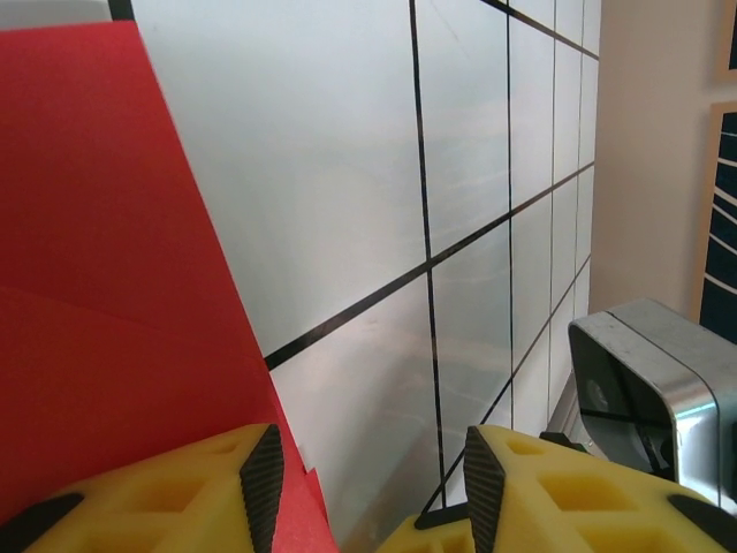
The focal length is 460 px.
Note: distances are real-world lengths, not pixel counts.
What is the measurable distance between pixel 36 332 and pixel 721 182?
0.607 metres

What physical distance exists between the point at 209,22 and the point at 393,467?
14.3 centimetres

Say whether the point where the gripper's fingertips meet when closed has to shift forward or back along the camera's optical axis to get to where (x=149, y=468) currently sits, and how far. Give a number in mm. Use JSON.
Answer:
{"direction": "back", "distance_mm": 22}

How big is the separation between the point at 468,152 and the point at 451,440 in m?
0.128

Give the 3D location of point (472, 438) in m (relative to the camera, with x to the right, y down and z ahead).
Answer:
(0.021, 0.031, 0.088)

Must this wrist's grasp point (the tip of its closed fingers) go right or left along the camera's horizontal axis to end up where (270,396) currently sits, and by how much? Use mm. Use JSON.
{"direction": "left", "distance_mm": 23}

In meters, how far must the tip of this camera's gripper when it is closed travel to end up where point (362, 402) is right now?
0.047

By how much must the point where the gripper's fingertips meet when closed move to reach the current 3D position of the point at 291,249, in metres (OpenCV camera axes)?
(-0.019, -0.041, 0.015)

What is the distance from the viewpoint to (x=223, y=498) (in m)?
0.063

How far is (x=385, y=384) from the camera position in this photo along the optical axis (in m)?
0.152

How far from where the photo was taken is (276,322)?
0.107 meters

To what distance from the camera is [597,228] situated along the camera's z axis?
0.551 meters

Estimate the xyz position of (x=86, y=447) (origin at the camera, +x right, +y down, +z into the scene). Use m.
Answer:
(-0.044, 0.026, 0.070)

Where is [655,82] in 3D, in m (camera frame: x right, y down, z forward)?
(0.310, -0.211, 0.483)

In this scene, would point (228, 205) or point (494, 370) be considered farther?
point (494, 370)

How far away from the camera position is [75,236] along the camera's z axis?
0.067 m

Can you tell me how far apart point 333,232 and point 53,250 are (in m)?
0.068

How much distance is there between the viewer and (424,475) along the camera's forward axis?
7.23 inches

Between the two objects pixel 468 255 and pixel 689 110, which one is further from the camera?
pixel 689 110

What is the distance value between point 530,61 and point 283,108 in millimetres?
208

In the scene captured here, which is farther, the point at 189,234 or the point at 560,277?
the point at 560,277

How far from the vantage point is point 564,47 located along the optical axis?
32.4 cm

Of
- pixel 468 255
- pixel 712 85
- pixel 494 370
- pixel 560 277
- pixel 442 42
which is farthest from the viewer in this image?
pixel 712 85

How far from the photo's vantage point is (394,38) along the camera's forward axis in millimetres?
138

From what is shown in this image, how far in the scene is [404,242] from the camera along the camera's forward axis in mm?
154

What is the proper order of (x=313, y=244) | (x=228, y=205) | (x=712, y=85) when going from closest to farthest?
(x=228, y=205) → (x=313, y=244) → (x=712, y=85)

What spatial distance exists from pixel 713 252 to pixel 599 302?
130mm
